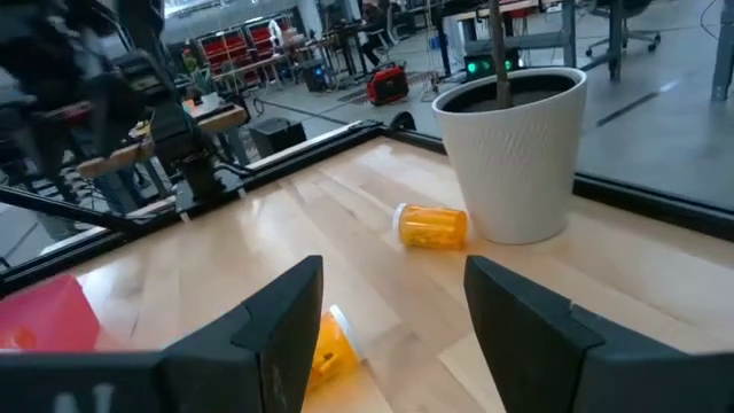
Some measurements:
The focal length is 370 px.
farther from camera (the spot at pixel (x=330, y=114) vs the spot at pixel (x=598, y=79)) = spot at pixel (x=330, y=114)
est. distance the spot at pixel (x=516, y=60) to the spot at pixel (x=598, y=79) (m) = 0.79
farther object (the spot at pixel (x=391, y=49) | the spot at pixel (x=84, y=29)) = spot at pixel (x=391, y=49)
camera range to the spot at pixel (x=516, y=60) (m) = 3.47
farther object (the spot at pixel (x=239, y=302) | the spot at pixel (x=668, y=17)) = spot at pixel (x=668, y=17)
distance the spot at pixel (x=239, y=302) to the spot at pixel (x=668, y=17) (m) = 5.46
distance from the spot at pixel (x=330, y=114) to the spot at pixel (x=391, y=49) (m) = 1.91
